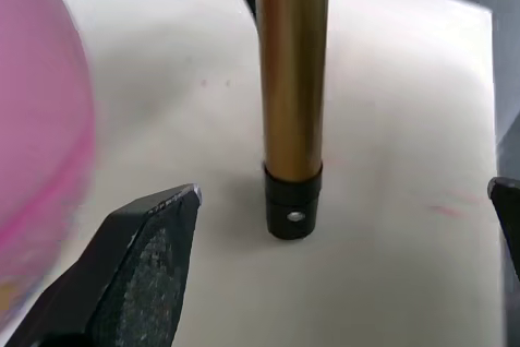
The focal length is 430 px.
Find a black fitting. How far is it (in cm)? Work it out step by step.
Pixel: (291, 201)
Edge pixels: (266, 202), (317, 202)
Apparent size = 317 - 266 = 51 px
Physical size ~ 2.6 cm
Depth = focal length * physical size / apparent size = 430 * 2.6 / 51 = 21.9 cm
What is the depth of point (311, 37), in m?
0.16
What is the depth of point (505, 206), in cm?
9.8
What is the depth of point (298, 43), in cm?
15.5
